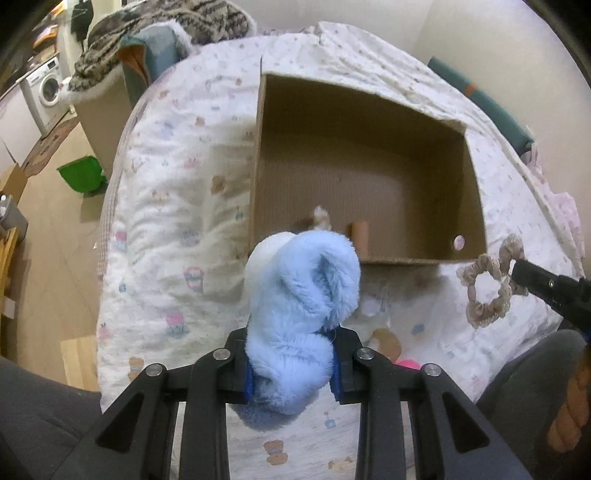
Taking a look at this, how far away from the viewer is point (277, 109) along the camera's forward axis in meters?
0.23

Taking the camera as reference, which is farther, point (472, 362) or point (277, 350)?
point (472, 362)

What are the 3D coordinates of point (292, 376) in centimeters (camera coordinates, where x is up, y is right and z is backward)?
(-4.3, 0.0, -7.1)

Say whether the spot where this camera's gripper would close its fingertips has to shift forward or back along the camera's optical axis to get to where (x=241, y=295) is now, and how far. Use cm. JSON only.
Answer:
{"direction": "forward", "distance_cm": 9.0}

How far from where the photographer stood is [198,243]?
253mm

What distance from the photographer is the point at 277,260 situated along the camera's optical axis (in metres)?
0.09

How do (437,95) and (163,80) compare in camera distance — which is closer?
(163,80)

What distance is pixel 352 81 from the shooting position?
57.9 centimetres

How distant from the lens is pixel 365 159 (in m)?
0.30

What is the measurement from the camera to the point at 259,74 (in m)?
0.48

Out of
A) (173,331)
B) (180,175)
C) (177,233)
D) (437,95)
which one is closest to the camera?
(173,331)

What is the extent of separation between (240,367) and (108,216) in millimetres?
334

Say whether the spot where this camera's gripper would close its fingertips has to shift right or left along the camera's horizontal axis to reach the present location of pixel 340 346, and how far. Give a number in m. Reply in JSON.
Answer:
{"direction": "right", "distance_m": 0.020}

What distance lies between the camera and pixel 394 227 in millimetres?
295

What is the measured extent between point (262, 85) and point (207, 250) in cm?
18.4

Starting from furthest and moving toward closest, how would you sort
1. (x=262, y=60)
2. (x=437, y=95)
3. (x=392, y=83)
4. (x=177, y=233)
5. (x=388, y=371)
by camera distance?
(x=437, y=95) > (x=392, y=83) > (x=262, y=60) > (x=177, y=233) > (x=388, y=371)

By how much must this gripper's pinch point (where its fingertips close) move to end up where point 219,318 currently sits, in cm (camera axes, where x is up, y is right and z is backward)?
(-3.1, -7.1, -7.7)

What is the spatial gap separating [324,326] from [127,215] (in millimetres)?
281

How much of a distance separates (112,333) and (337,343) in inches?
8.91

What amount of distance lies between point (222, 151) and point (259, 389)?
0.32 metres

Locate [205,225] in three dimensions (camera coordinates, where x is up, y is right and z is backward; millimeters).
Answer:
(31, -107, -264)

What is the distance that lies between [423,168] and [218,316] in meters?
0.37

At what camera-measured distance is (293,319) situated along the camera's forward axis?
0.08m

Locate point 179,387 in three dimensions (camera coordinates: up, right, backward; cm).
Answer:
(-4.8, -3.9, -6.2)

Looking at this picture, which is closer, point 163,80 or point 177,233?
point 177,233

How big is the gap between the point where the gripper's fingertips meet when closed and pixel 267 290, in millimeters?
51

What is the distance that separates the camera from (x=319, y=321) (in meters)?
0.08
